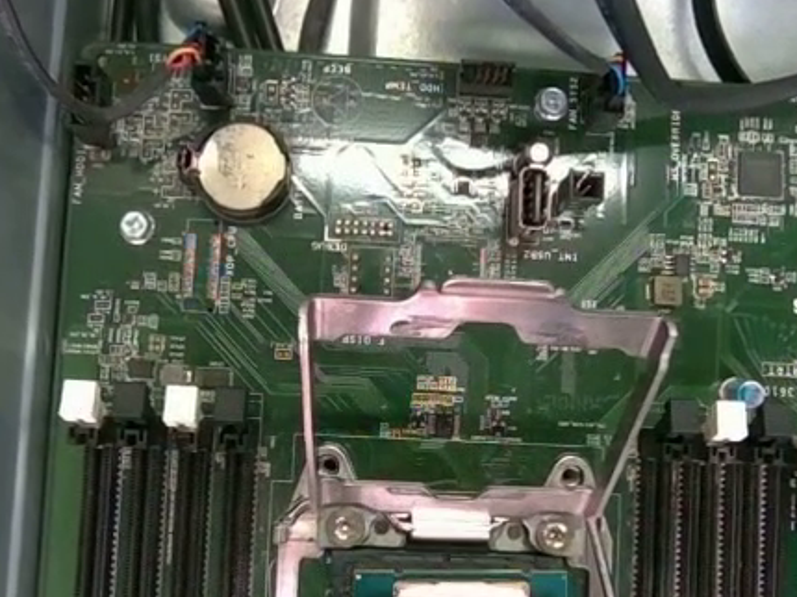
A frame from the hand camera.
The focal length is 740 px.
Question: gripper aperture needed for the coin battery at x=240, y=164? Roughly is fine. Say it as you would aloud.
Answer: Two centimetres.

